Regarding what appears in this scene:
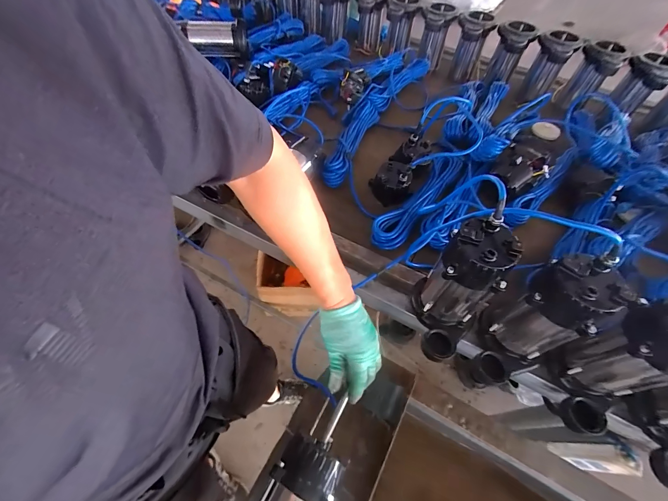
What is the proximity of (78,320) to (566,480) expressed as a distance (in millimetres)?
675

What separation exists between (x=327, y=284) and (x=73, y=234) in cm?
30.5

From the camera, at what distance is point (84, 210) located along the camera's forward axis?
0.18 m

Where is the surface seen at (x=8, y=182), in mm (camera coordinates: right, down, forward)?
(-160, -34, 150)

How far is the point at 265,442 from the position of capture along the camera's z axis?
1.18 metres

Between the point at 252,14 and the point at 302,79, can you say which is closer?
the point at 302,79

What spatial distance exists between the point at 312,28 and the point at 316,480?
4.832ft

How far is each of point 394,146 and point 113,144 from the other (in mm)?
784

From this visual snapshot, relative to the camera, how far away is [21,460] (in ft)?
0.61

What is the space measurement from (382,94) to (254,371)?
88.5 centimetres

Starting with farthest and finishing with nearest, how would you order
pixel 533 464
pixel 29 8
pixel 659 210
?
pixel 659 210 → pixel 533 464 → pixel 29 8

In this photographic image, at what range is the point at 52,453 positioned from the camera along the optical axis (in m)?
0.20

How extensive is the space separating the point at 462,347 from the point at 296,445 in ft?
1.16

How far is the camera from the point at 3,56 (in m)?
0.15

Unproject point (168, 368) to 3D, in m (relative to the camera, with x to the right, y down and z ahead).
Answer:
(-0.148, 0.105, 0.272)

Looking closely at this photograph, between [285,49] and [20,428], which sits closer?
[20,428]

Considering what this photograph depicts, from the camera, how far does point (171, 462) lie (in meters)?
0.33

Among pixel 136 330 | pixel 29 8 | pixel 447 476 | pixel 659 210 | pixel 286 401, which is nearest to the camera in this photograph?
pixel 29 8

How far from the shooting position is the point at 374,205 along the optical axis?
786 millimetres

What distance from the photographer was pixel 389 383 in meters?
0.54

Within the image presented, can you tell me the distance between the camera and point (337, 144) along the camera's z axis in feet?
2.83

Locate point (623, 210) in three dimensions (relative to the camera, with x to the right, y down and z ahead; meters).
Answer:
(0.670, -0.093, 0.708)

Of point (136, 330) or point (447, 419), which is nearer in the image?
point (136, 330)
